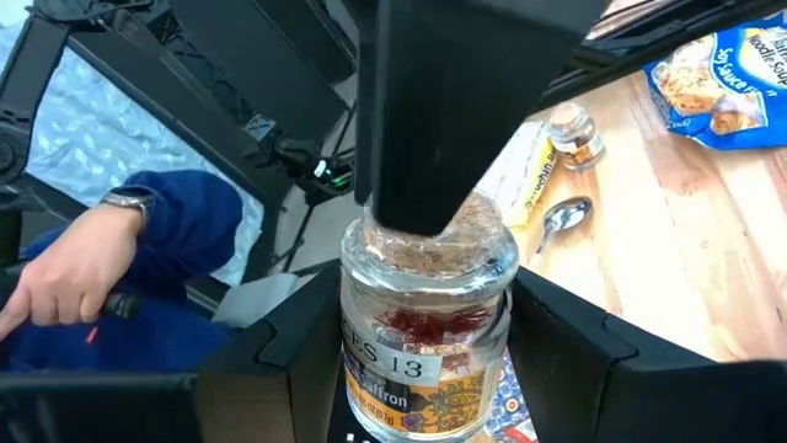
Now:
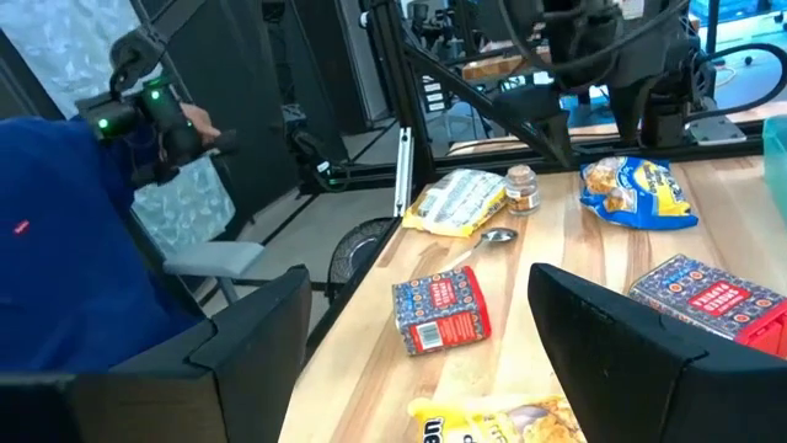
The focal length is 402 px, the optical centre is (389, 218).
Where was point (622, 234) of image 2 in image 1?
[752, 161]
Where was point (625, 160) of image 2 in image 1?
[714, 40]
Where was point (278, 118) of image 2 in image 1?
[250, 143]
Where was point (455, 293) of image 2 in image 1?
hidden
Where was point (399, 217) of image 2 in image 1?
hidden
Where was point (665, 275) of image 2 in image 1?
out of view
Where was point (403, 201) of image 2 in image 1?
hidden
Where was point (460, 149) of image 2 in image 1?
hidden
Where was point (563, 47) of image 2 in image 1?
moved
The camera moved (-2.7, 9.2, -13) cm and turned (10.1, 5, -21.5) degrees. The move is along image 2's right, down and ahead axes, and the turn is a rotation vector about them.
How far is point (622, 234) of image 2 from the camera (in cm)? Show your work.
Same point in image 1: (752, 161)
Lens distortion: small
Corrected for the turn = (752, 161) rotated by (-10.1, -5, 21.5) degrees = (683, 356)
Disparity in y = 356 - 234 = 122 px
Pixels from centre = 356 - 218 = 138 px
Depth = (focal length · move down - pixels from centre · move ahead) / disparity = (402 · 9.2 - 138 · (-13)) / 122 = (3698.4 - (-1794)) / 122 = 5492.4 / 122 = 45.0 cm
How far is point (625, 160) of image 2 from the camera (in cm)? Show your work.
Same point in image 1: (714, 40)
Lens distortion: small
Corrected for the turn = (714, 40) rotated by (-10.1, -5, 21.5) degrees = (676, 236)
Disparity in y = 236 - 160 = 76 px
Pixels from centre = 236 - 218 = 18 px
Depth = (focal length · move down - pixels from centre · move ahead) / disparity = (402 · 9.2 - 18 · (-13)) / 76 = (3698.4 - (-234)) / 76 = 3932.4 / 76 = 51.7 cm
